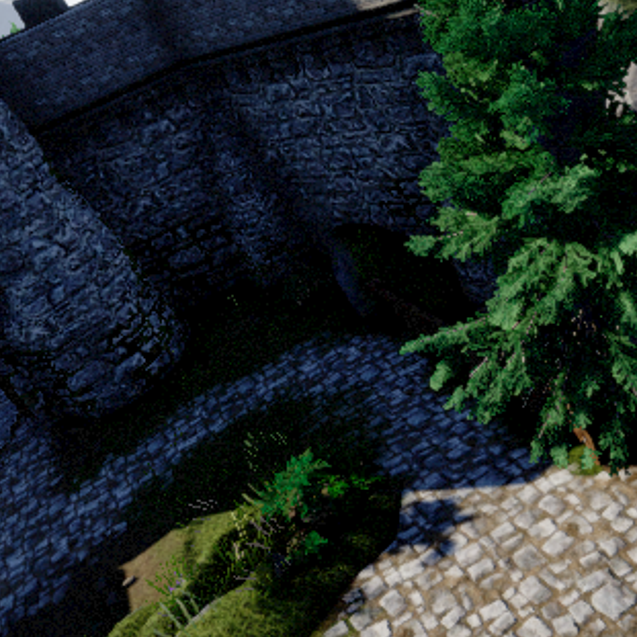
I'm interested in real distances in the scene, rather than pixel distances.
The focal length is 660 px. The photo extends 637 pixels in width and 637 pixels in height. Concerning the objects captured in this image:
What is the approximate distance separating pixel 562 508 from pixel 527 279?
3.72 meters

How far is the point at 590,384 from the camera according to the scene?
31.2 feet

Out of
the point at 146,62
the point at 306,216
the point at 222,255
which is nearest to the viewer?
the point at 146,62

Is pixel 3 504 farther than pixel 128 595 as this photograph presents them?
Yes

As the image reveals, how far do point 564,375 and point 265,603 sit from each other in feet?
17.9

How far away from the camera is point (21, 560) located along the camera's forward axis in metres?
17.4

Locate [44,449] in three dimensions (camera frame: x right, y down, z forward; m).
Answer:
(-8.06, 3.57, 20.74)

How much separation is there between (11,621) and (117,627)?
6242 mm

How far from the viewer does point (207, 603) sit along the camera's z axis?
36.4ft

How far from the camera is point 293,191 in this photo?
21.2 meters

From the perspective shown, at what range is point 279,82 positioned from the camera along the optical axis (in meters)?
18.1

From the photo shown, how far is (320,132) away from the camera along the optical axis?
61.0 feet

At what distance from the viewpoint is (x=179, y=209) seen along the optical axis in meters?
22.1

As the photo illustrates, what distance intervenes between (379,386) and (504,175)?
26.0 feet

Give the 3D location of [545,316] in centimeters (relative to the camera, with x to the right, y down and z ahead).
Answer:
(292, -10, 846)

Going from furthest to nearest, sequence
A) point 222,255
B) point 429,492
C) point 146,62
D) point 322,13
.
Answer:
point 222,255 → point 146,62 → point 322,13 → point 429,492

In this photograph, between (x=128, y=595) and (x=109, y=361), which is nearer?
(x=128, y=595)

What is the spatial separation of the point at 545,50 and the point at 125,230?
52.9ft

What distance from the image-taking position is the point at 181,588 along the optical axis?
37.2 ft

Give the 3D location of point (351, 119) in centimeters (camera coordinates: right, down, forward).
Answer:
(93, -565, 1762)

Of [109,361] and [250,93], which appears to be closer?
[250,93]

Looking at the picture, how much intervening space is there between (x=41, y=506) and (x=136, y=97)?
466 inches

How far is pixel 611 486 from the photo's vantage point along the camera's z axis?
34.9 ft
